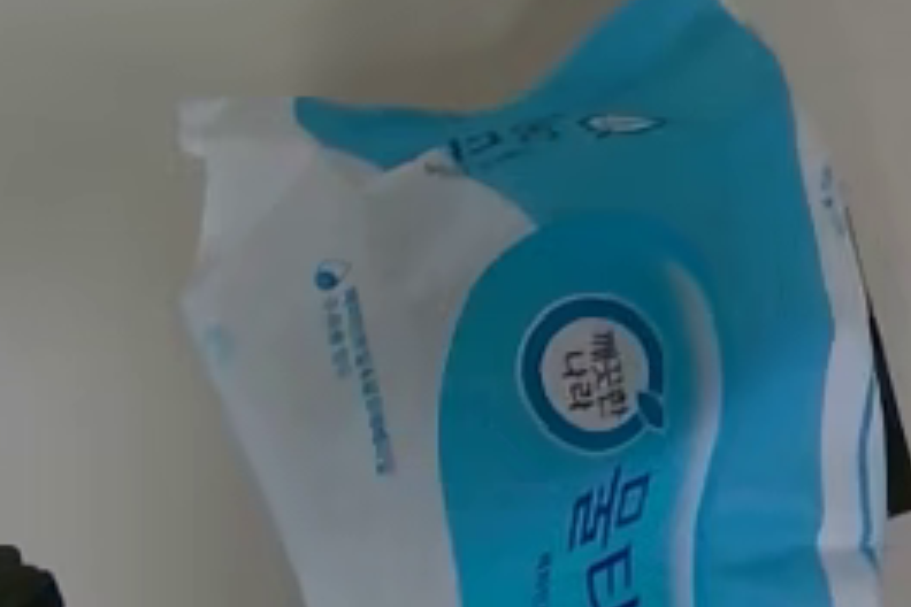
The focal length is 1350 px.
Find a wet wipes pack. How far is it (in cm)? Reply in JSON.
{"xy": [536, 353], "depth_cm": 15.7}
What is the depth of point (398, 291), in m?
0.16
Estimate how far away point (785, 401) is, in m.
0.17
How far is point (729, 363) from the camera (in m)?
0.17
